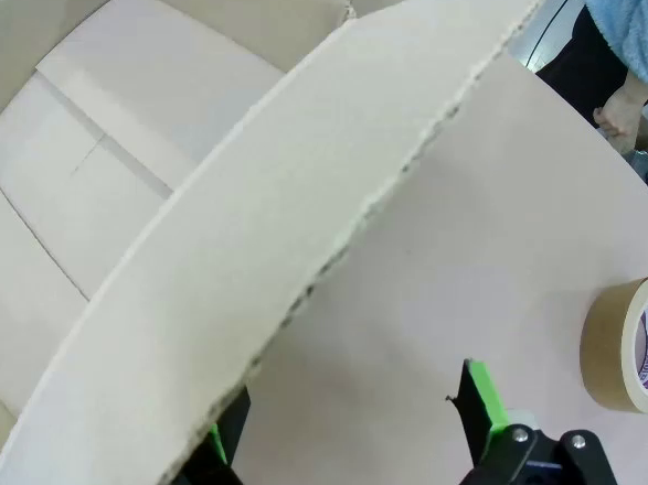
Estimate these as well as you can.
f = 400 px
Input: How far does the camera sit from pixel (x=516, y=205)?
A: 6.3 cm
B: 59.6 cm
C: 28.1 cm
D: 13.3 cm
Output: C
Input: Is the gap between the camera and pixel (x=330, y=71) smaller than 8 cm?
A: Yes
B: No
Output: B
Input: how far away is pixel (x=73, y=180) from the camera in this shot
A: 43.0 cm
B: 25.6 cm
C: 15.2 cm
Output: B
